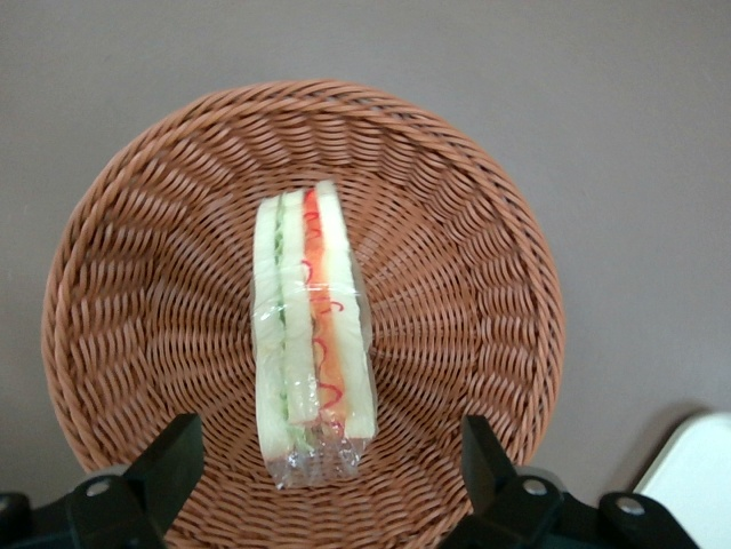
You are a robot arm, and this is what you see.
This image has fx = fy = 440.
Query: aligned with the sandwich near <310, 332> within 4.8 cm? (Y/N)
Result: Y.
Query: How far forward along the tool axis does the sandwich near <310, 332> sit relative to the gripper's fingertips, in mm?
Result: 40 mm.
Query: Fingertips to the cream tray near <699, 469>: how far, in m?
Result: 0.317 m.
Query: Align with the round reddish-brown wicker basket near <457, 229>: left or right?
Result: Right.
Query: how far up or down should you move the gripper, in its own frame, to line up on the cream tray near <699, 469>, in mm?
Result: Down: 113 mm.
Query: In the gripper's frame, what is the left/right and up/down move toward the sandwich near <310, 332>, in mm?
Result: Left: 14 mm, then up: 23 mm.
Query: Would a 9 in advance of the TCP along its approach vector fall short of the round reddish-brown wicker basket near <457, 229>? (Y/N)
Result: N.
